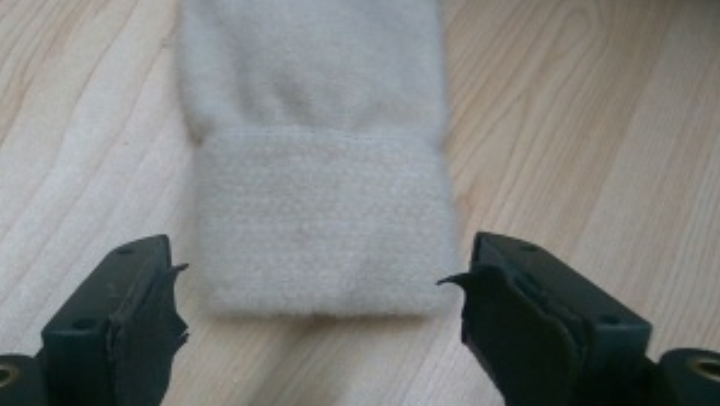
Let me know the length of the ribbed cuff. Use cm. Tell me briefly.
Somewhere around 7.6 centimetres.

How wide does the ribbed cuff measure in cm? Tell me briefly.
Somewhere near 5.1 centimetres.

